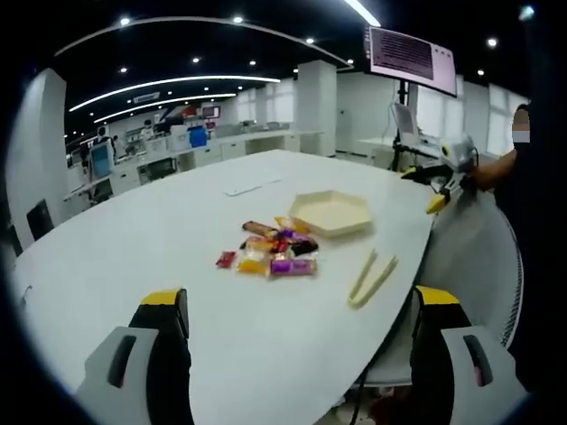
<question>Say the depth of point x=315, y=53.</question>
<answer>3401 millimeters</answer>
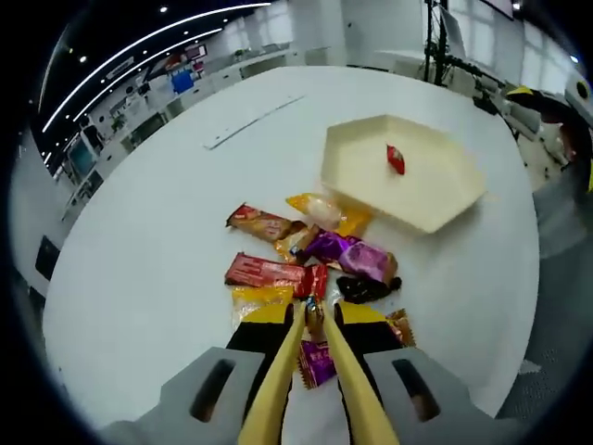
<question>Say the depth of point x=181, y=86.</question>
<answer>1456 millimeters</answer>
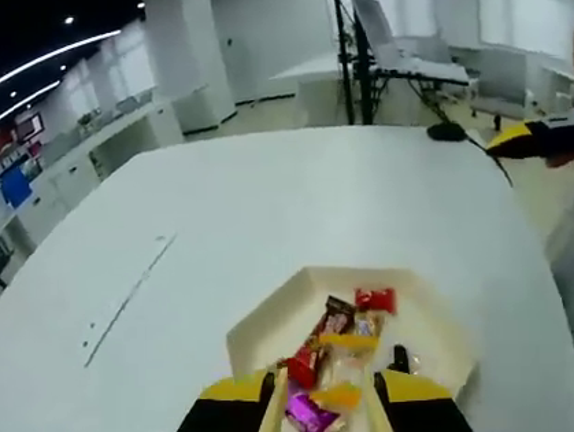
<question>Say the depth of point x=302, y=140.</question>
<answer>723 millimeters</answer>
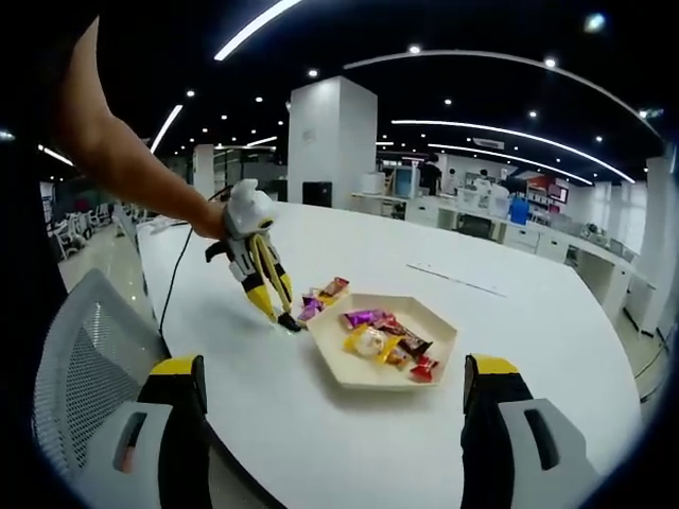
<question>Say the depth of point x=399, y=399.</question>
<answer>218 millimeters</answer>
